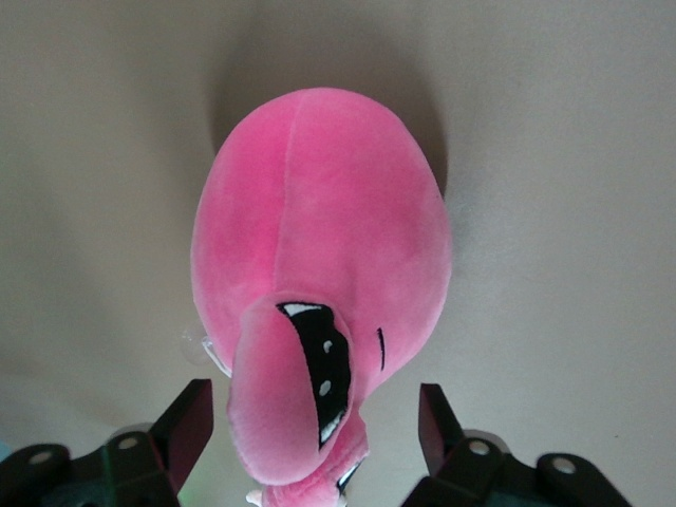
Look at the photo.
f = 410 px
> In the wrist camera's image, what's the vertical gap between the pink toy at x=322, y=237 and the gripper's pointing direction? In m, please. Positive means up.
+0.071
> Looking at the image, how far left or right of the fingertips is the pink toy? In m, please. Positive means right.
+0.003
